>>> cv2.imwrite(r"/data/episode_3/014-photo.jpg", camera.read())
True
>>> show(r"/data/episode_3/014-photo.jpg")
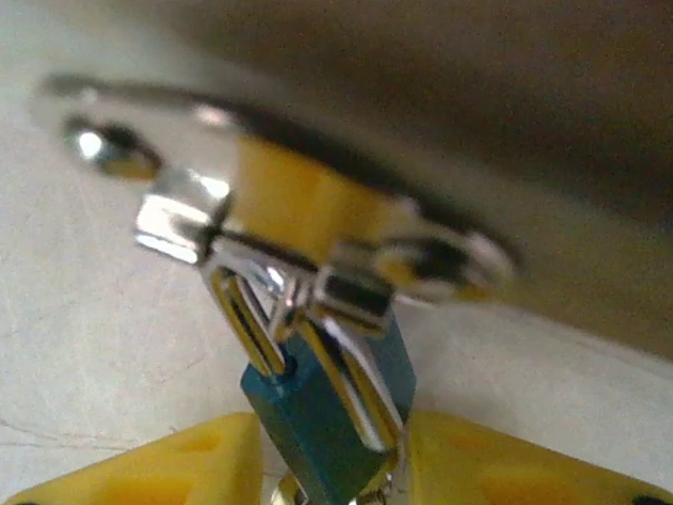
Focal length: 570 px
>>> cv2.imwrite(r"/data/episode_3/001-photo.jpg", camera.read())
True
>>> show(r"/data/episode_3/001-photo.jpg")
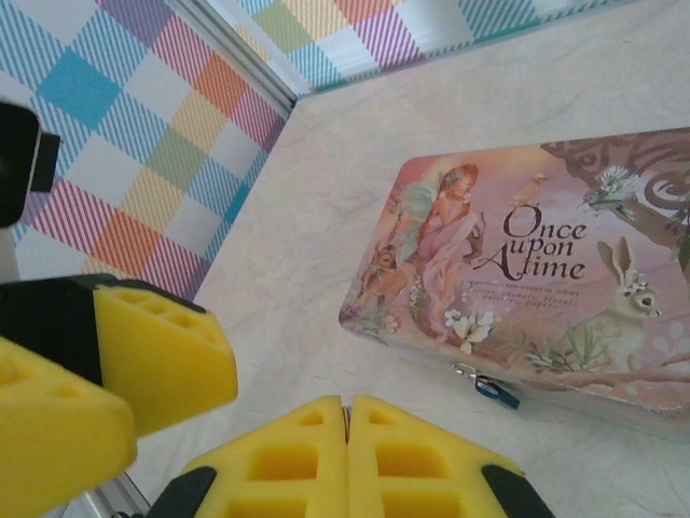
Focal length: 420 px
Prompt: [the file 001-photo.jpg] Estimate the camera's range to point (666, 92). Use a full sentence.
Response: Point (666, 92) appears at a camera distance of 370 millimetres.

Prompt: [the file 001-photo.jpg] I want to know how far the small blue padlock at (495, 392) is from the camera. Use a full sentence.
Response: The distance from the camera to the small blue padlock at (495, 392) comes out to 308 millimetres.

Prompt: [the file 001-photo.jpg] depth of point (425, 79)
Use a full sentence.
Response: Point (425, 79) is at a depth of 607 millimetres.

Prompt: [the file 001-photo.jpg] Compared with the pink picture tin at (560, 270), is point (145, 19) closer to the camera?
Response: No.

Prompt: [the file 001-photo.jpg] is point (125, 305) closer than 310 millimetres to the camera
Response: Yes.

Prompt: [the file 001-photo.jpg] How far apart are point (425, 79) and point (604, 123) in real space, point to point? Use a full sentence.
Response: Point (604, 123) lies at a distance from point (425, 79) of about 281 millimetres.

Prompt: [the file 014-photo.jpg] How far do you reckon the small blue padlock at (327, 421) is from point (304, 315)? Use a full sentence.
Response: The small blue padlock at (327, 421) and point (304, 315) are 25 millimetres apart.

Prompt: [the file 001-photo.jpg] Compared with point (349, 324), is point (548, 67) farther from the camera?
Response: Yes.

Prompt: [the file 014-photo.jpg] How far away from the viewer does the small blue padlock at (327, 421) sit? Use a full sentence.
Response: The distance from the camera to the small blue padlock at (327, 421) is 86 millimetres.

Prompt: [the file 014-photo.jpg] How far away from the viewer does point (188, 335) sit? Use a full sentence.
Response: The depth of point (188, 335) is 102 millimetres.

